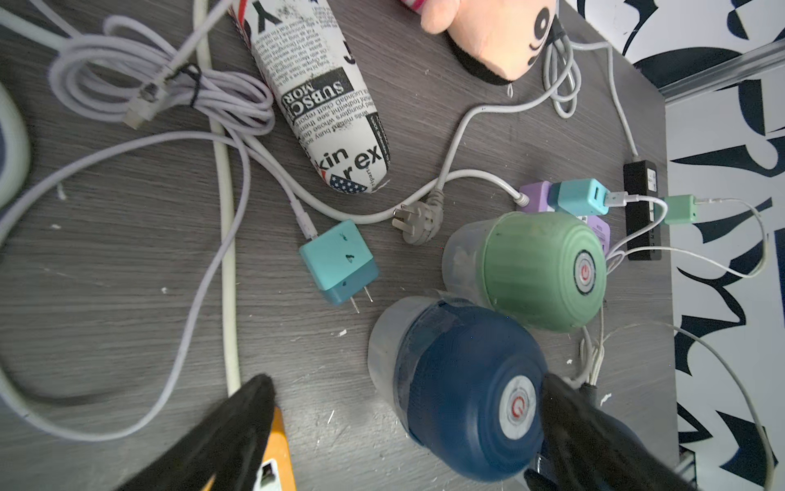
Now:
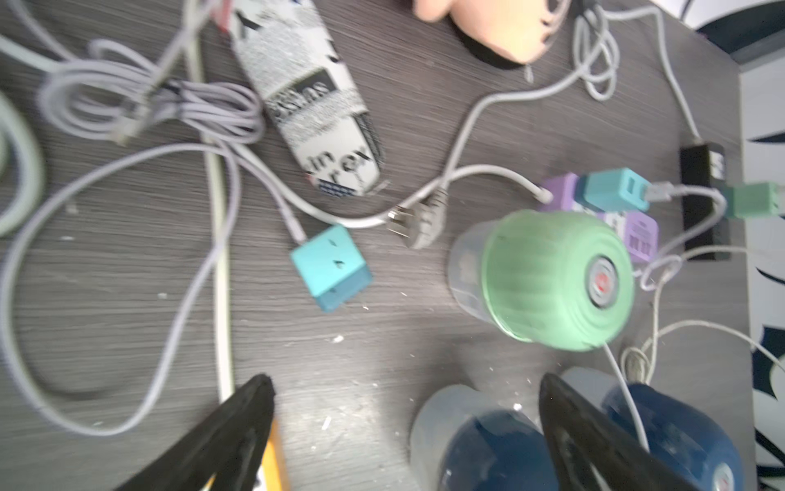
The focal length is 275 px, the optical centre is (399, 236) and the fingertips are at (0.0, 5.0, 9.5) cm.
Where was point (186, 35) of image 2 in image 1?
[210, 19]
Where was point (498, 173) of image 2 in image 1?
[485, 177]
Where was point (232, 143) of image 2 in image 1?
[243, 134]
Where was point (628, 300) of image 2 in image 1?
[601, 288]
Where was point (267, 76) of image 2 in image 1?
[285, 70]
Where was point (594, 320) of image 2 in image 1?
[579, 304]
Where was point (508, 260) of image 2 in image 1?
[505, 254]
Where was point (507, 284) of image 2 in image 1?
[505, 275]
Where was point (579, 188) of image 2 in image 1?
[552, 194]
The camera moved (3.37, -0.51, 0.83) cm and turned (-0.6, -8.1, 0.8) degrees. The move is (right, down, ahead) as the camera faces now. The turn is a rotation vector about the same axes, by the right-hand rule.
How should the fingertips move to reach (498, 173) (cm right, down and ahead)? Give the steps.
In image 1: (485, 177)
Lens distortion: small
With the camera's turn undone = (485, 177) rotated by (0.6, 8.1, -0.8) degrees = (529, 169)
Disparity in x = 529 - 498 = 31 px
Pixels from centre = 529 - 399 = 130 px
Depth = (focal length · move right - pixels from centre · move ahead) / disparity = (275 · 3.37 - 130 · 0.83) / 31 = (926.75 - 107.9) / 31 = 818.85 / 31 = 26.4 cm
Right of the camera ≈ 9.5 cm
Down from the camera ≈ -5.7 cm
From the fingertips = (right, down, depth) - fingertips = (9.5, -5.7, 26.4) - (0.0, 5.0, 9.5) = (9.5, -10.7, 16.9) cm
Is that point where the fingertips would close? no
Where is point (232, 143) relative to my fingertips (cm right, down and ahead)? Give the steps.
In image 1: (243, 134)
Lens distortion: small
With the camera's turn undone = (243, 134) rotated by (0.6, 8.1, -0.8) degrees = (289, 139)
Disparity in x = 289 - 232 = 57 px
Pixels from centre = 289 - 399 = -110 px
Depth = (focal length · move right - pixels from centre · move ahead) / disparity = (275 · 3.37 - (-110) · 0.83) / 57 = (926.75 - (-91.3)) / 57 = 1018.05 / 57 = 17.9 cm
Right of the camera ≈ -10.9 cm
Down from the camera ≈ -5.7 cm
From the fingertips = (right, down, depth) - fingertips = (-10.9, -5.7, 17.9) - (0.0, 5.0, 9.5) = (-10.9, -10.7, 8.4) cm
Is that point where the fingertips would close? no
